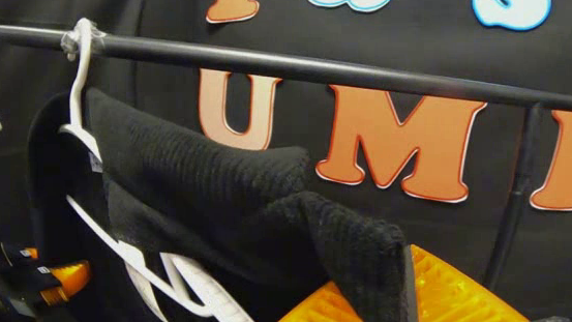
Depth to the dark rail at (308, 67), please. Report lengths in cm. 22.1cm
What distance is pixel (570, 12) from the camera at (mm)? 449mm
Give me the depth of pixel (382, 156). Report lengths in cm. 73.1cm
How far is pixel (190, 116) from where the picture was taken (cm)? 100.5cm
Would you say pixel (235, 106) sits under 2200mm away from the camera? Yes
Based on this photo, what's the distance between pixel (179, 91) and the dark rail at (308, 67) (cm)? 89.1cm
